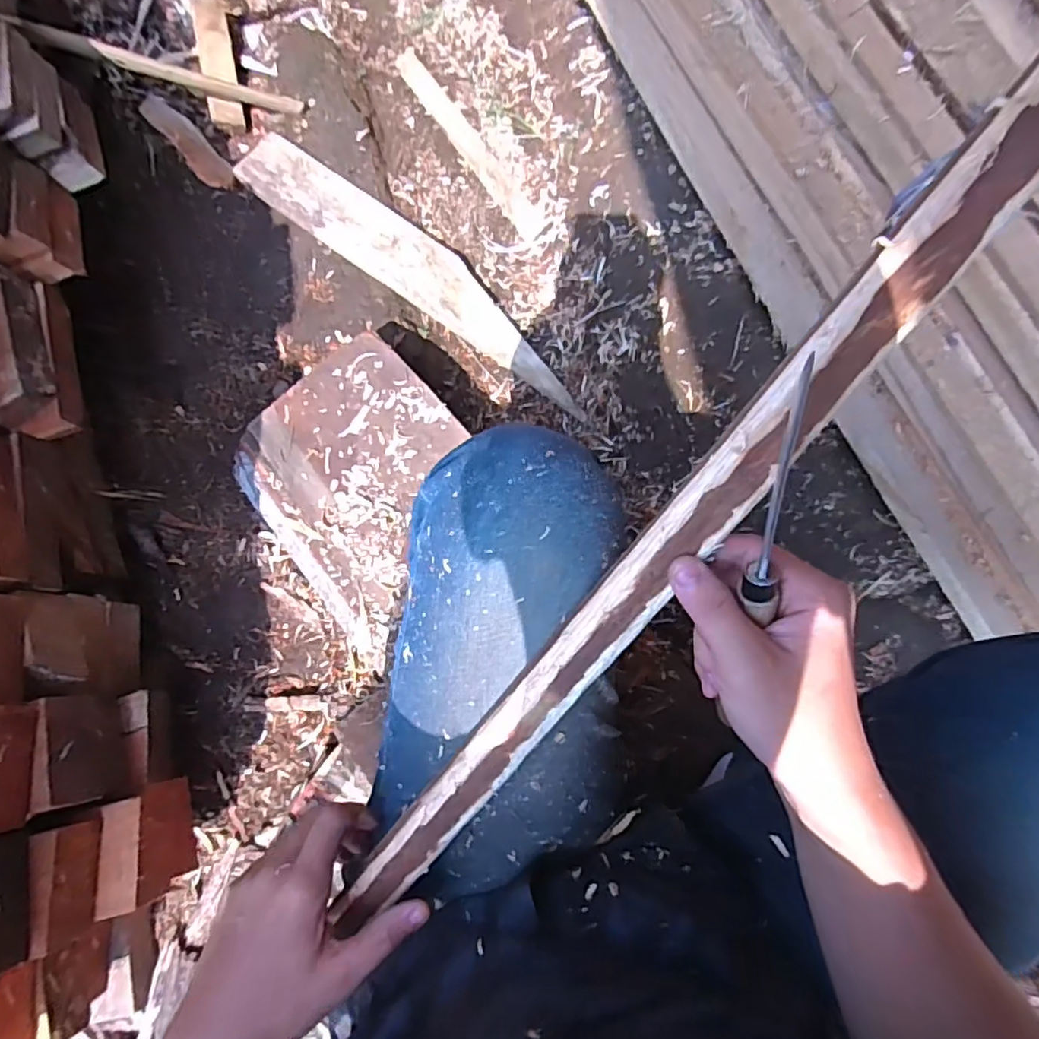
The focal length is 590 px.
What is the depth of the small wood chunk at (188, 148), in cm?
109.1
